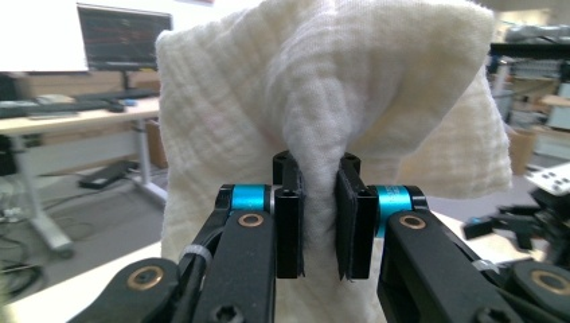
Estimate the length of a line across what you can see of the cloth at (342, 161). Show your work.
Real size ~ 15.5 cm
Opposite edges: (168, 161), (508, 161)
Size in pixels = 508 - 168 = 340 px
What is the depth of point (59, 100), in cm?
141.3
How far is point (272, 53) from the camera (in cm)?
11.3
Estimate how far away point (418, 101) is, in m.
0.098
